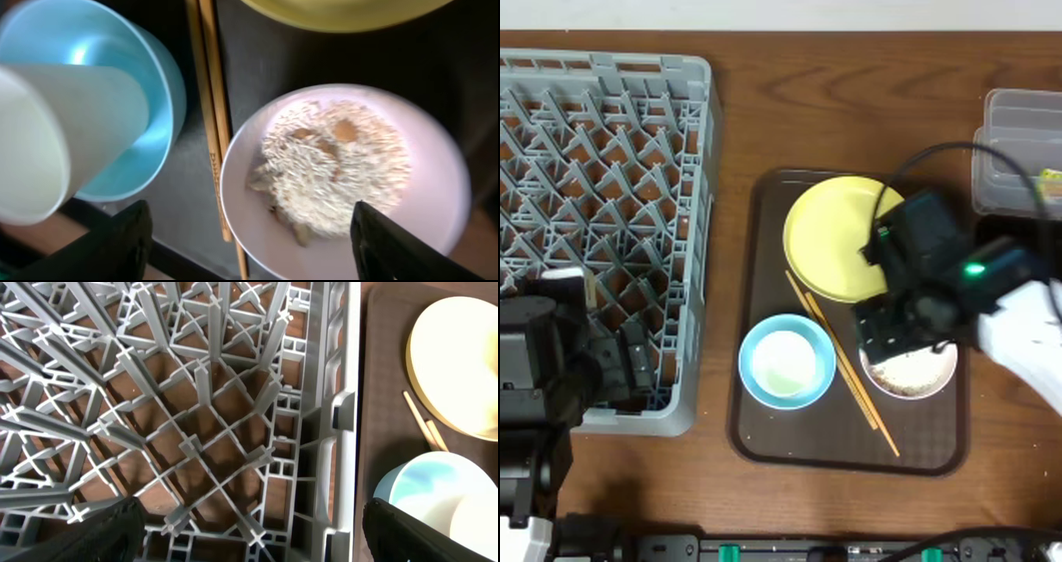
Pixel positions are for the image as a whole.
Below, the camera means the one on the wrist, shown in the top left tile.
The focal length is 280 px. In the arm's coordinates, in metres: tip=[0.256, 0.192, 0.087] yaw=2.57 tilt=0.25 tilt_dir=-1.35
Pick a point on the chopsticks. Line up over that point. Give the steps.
Chopsticks: pixel (205, 99)
Spot straight below the gripper: (274, 140)
Error right in the image ≈ -0.046 m
Error up in the image ≈ 0.026 m
Image right, in the arm's axes = (cos(yaw), sin(yaw)) = (cos(2.57), sin(2.57)) = (-0.841, 0.541)
Image up, in the arm's axes = (-sin(yaw), cos(yaw)) = (-0.541, -0.841)
Move = error right × image right + error up × image up = -0.046 × (-0.841, 0.541) + 0.026 × (-0.541, -0.841) = (0.025, -0.047) m
New position = tip + move = (0.256, 0.192) + (0.025, -0.047) = (0.281, 0.145) m
Distance to move = √(0.025² + (-0.047)²) = 0.053 m
Lined up before moving (within 0.02 m)? 0.053 ≥ 0.02, so no
